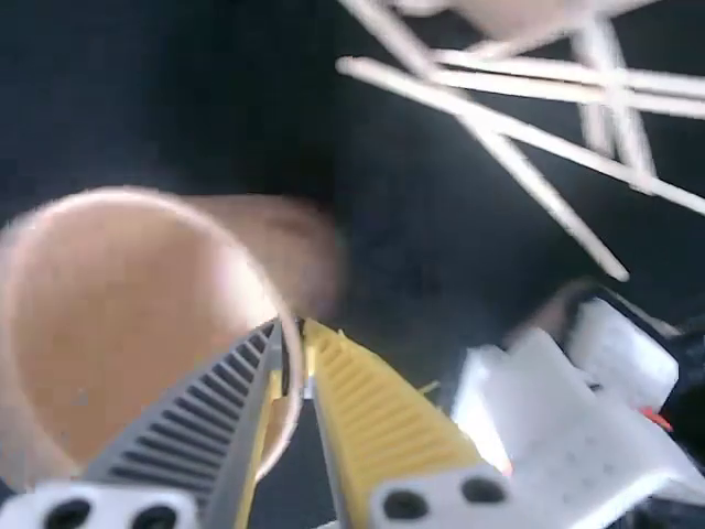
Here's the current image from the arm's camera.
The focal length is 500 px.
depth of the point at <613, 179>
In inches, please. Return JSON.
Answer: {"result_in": 8.1}
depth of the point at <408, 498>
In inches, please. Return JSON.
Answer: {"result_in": 3.0}
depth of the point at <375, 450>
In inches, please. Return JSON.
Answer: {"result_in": 3.5}
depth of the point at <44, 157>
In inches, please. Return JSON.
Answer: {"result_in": 7.1}
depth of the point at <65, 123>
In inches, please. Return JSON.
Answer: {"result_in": 7.0}
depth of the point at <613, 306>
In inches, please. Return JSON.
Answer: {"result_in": 9.0}
